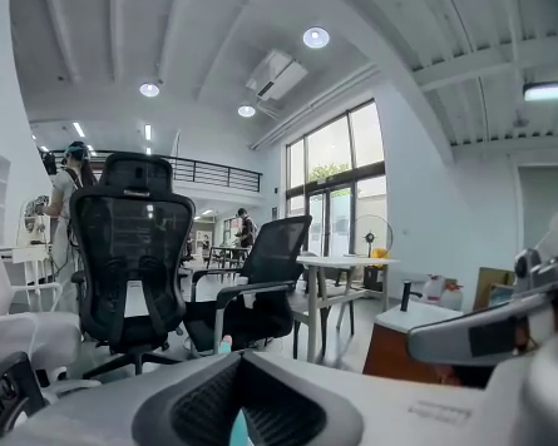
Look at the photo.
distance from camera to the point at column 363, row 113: 405 cm
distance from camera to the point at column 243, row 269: 114 cm
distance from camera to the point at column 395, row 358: 75 cm
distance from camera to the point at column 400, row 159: 320 cm
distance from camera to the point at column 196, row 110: 495 cm
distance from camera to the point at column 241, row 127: 573 cm
